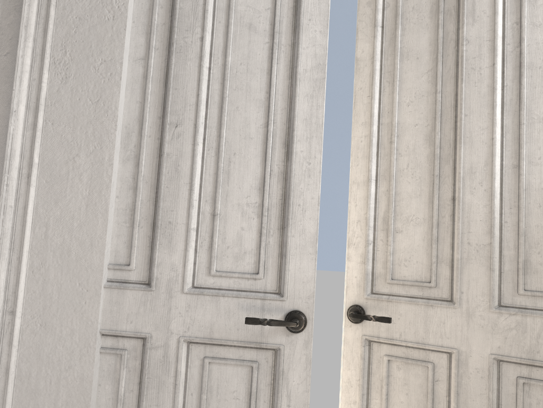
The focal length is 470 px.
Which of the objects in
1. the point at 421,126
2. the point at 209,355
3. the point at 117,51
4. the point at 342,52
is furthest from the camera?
the point at 342,52

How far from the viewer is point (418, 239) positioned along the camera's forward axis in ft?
6.36

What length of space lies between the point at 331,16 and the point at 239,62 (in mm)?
38793

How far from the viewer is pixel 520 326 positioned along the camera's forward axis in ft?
5.59

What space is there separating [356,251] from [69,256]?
116 cm

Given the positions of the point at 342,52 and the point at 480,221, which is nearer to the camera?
the point at 480,221

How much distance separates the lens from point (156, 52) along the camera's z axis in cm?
186

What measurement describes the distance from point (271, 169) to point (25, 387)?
3.99 ft

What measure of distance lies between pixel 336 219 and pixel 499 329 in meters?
41.2

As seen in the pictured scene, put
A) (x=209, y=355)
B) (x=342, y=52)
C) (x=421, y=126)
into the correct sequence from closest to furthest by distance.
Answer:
1. (x=209, y=355)
2. (x=421, y=126)
3. (x=342, y=52)

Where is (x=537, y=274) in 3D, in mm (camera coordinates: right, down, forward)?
(969, 241, 1713)

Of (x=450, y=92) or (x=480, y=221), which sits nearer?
(x=480, y=221)

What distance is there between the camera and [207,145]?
5.89 ft

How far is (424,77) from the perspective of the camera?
2.00 meters

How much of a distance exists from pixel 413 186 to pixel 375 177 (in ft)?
0.57

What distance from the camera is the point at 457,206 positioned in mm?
1864

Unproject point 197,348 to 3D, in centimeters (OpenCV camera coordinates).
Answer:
(-27, 51, 172)

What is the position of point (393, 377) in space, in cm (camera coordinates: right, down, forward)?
(50, 69, 193)

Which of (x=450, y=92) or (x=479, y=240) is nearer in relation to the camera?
(x=479, y=240)

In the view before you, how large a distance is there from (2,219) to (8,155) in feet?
0.79

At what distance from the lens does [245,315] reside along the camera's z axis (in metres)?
1.69

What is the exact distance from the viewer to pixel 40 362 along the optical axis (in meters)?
1.74

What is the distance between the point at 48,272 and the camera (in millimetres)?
1775
